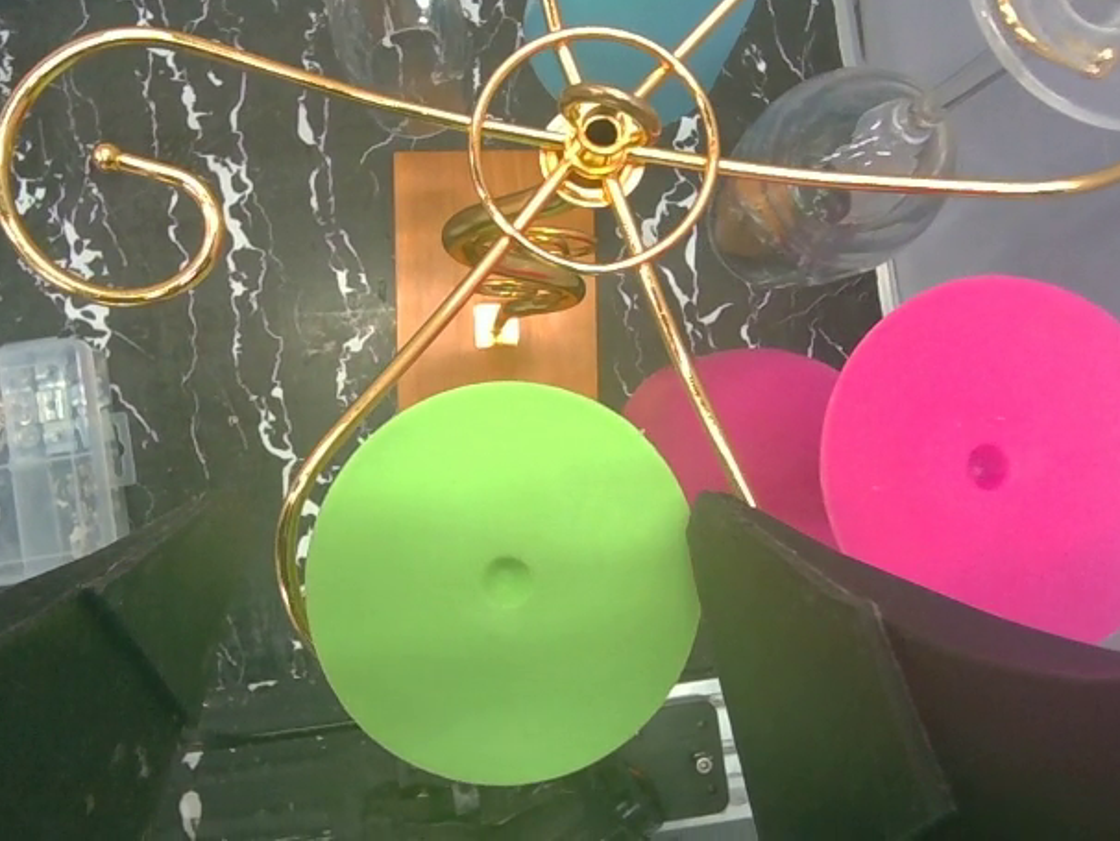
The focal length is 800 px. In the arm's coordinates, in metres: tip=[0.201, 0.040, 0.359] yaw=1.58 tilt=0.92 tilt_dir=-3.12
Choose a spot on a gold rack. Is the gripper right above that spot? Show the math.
Gold rack: pixel (596, 143)
Going straight down, the gripper lands at: (464, 508)
Error right in the picture ~ 0.029 m
Error up in the picture ~ 0.078 m
Picture right, in the arm's axes = (cos(yaw), sin(yaw)) = (cos(1.58), sin(1.58)) = (-0.009, 1.000)
Picture up, in the arm's axes = (-sin(yaw), cos(yaw)) = (-1.000, -0.009)
Move = error right * picture right + error up * picture up = 0.029 * (-0.009, 1.000) + 0.078 * (-1.000, -0.009) = (-0.078, 0.028) m
New position = tip + move = (0.201, 0.040) + (-0.078, 0.028) = (0.123, 0.068) m
Distance to move = sqrt((-0.078)**2 + 0.028**2) = 0.083 m
Lined up (within 0.02 m)? 0.083 >= 0.02, so no
